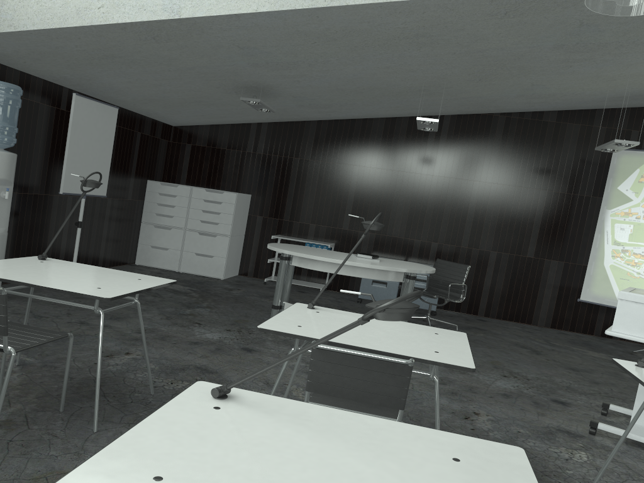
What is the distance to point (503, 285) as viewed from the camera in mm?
7330

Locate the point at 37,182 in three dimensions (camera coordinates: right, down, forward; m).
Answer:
(-2.81, -0.58, 5.50)

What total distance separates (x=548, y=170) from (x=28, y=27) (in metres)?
5.96

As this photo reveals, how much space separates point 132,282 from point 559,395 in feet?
10.8

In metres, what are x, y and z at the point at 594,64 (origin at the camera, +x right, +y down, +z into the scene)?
(2.44, -1.59, 5.00)

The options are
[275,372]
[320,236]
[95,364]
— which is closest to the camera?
[95,364]

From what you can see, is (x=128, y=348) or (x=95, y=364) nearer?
(x=95, y=364)

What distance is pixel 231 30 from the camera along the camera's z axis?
4042 mm

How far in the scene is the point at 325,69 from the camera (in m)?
5.10

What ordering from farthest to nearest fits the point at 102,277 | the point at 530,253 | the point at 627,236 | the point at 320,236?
1. the point at 320,236
2. the point at 530,253
3. the point at 627,236
4. the point at 102,277

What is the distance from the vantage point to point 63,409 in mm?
2766

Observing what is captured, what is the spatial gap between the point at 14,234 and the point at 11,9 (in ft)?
7.17

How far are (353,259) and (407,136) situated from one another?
10.1ft

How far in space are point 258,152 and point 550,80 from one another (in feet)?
12.9

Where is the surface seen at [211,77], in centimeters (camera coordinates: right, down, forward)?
(-106, -157, 536)

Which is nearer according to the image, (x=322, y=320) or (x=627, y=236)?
(x=322, y=320)

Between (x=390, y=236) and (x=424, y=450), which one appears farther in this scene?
(x=390, y=236)

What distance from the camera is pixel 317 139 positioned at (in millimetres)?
7705

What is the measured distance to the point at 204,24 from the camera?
3.91 m

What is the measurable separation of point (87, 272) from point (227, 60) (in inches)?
99.1

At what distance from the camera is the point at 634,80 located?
5610 millimetres

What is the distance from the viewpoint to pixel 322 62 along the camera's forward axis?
488 cm

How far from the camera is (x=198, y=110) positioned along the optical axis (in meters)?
6.94
